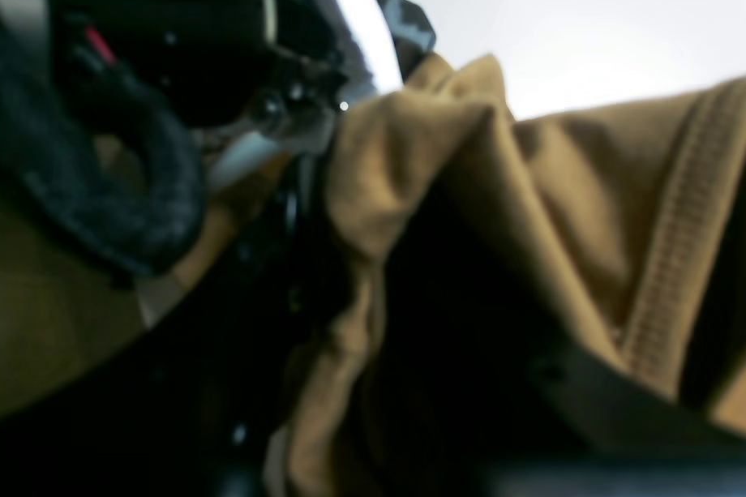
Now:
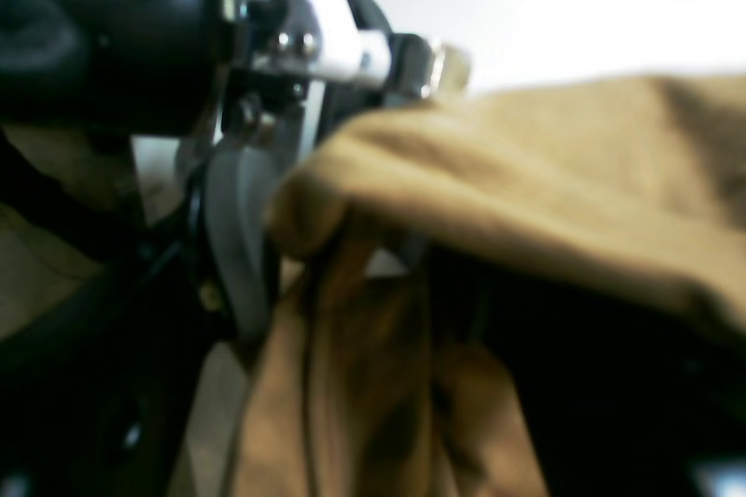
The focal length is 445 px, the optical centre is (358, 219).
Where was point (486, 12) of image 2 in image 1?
out of view
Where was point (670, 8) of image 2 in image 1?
out of view
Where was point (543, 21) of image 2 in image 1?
out of view
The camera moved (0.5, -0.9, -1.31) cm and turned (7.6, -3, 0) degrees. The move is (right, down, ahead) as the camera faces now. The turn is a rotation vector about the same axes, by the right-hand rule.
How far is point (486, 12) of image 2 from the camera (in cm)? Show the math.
Same point in image 1: out of view, so can't triangulate
Depth ≈ 24.7 cm
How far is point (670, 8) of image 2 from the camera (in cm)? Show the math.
Same point in image 1: out of view, so can't triangulate
Depth ≈ 24.0 cm
